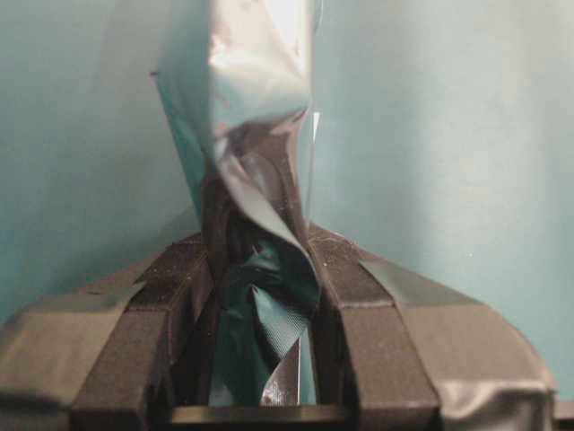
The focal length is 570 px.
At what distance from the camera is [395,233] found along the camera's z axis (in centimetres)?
16.1

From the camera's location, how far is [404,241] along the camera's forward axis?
160mm
